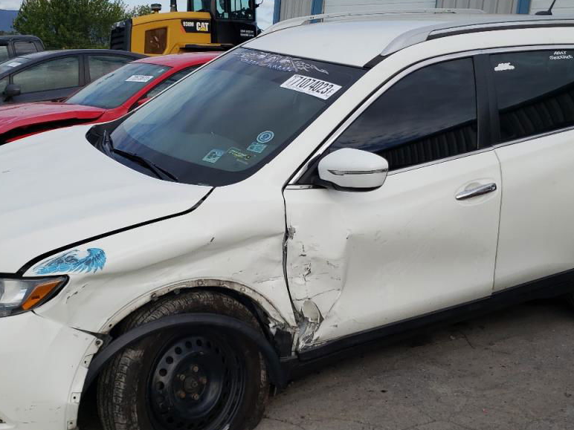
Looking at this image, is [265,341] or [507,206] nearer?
[265,341]

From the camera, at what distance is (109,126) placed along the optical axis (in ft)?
13.2

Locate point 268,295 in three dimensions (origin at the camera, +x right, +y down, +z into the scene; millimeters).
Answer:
(-80, 340, 3003)

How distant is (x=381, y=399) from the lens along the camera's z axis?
11.9ft

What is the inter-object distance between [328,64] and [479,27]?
34.2 inches

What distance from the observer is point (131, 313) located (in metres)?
2.73

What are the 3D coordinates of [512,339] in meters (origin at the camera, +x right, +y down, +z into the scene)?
(1.38, 0.76, 4.40)

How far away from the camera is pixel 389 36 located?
3.52 meters

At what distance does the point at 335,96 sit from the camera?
3.26 meters

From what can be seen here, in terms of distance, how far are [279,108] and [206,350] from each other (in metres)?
1.19

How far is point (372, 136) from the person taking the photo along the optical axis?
327cm

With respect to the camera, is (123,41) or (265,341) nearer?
(265,341)

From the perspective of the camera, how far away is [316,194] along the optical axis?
3.07m

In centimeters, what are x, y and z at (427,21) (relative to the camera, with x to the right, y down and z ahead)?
(74, -102, 379)

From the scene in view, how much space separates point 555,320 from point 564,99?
1519 mm

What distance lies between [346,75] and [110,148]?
1.25 m

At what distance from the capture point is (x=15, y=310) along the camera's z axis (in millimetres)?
2515

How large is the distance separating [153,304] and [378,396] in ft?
4.76

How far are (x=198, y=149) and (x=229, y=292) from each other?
2.50 feet

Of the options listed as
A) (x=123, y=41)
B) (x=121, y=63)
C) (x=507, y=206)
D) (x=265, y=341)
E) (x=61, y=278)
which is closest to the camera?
(x=61, y=278)

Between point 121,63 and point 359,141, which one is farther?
point 121,63

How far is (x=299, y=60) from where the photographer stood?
3649 mm

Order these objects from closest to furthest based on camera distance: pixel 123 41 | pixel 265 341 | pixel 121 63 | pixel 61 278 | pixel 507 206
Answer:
pixel 61 278 → pixel 265 341 → pixel 507 206 → pixel 121 63 → pixel 123 41
